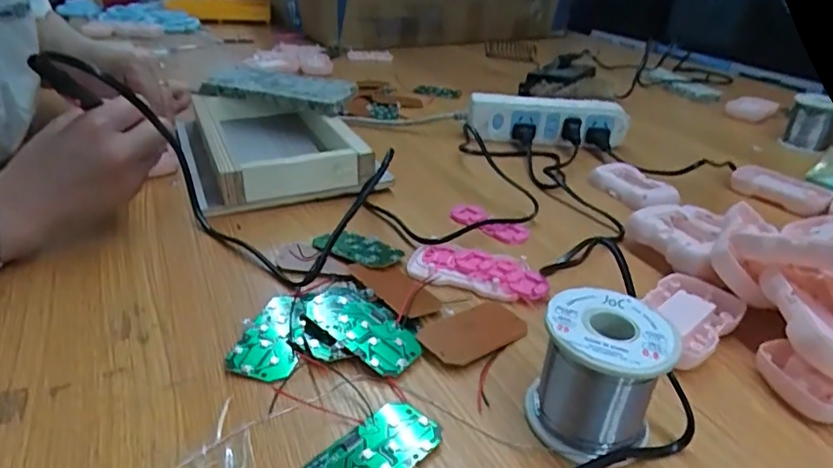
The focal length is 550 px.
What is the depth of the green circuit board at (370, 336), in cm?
33.6
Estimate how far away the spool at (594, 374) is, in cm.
27.7
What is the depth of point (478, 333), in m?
0.345
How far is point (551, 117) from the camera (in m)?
0.650
